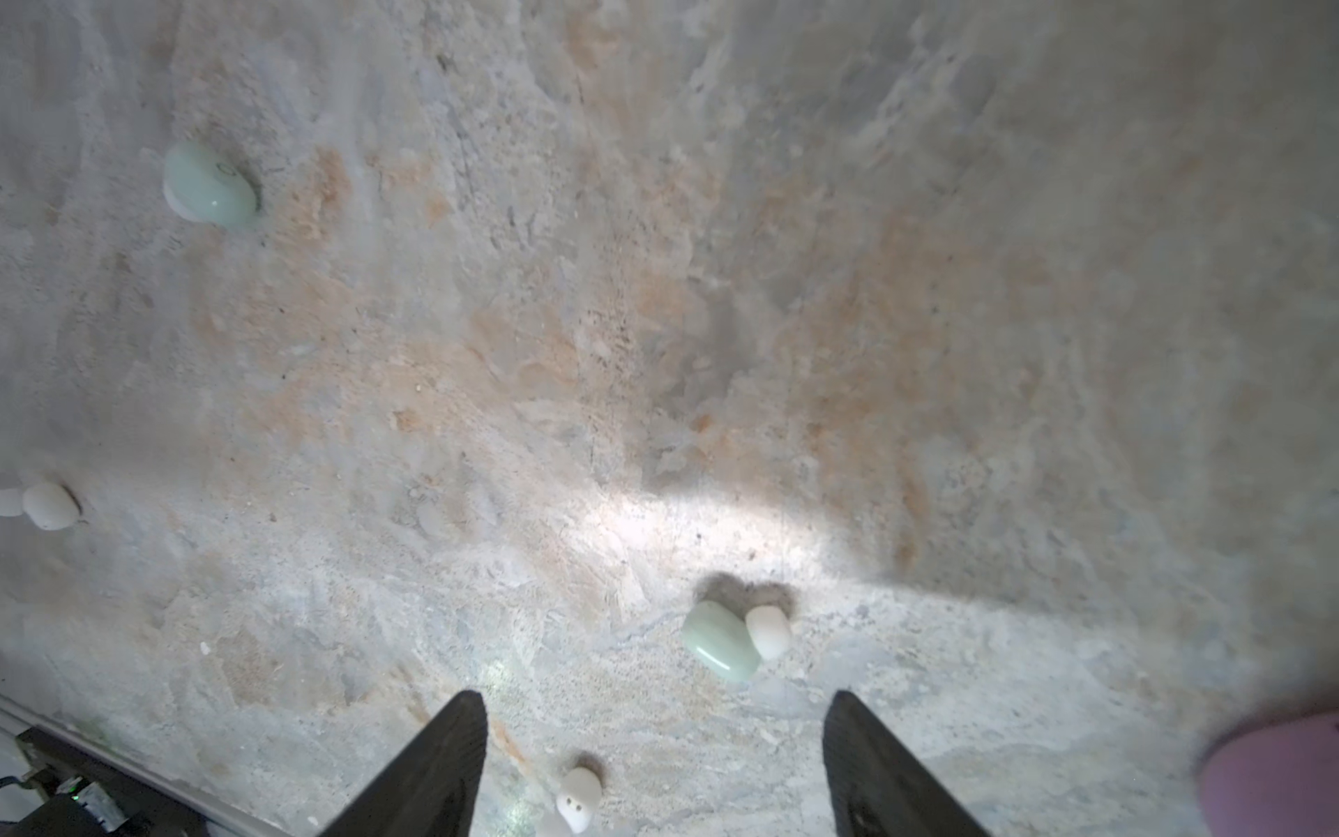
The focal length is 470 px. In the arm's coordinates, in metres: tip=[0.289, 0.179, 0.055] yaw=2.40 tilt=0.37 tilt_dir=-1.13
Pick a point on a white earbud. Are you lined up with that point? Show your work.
White earbud: pixel (577, 797)
Going straight down, the gripper lands at: (691, 594)
Offset right in the picture ≈ -0.036 m
Offset up in the picture ≈ -0.081 m
Picture right, in the arm's axes = (cos(yaw), sin(yaw)) = (cos(2.40), sin(2.40)) = (-0.737, 0.675)
Picture up, in the arm's axes = (-sin(yaw), cos(yaw)) = (-0.675, -0.737)
Move = offset right · picture right + offset up · picture up = -0.036 · (-0.737, 0.675) + (-0.081) · (-0.675, -0.737) = (0.081, 0.035) m
New position = tip + move = (0.289, 0.179) + (0.081, 0.035) = (0.370, 0.214) m
Length of the move = √(0.081² + 0.035²) = 0.088 m
Lined up (within 0.02 m)? 0.088 ≥ 0.02, so no
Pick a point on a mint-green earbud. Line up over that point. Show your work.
Mint-green earbud: pixel (717, 642)
Going straight down, the gripper lands at: (691, 594)
Offset right in the picture ≈ 0.009 m
Offset up in the picture ≈ -0.010 m
Picture right, in the arm's axes = (cos(yaw), sin(yaw)) = (cos(2.40), sin(2.40)) = (-0.737, 0.675)
Picture up, in the arm's axes = (-sin(yaw), cos(yaw)) = (-0.675, -0.737)
Move = offset right · picture right + offset up · picture up = 0.009 · (-0.737, 0.675) + (-0.010) · (-0.675, -0.737) = (0.000, 0.013) m
New position = tip + move = (0.289, 0.179) + (0.000, 0.013) = (0.289, 0.192) m
Length of the move = √(0.000² + 0.013²) = 0.013 m
Lined up before moving (within 0.02 m)? 0.013 < 0.02, so yes
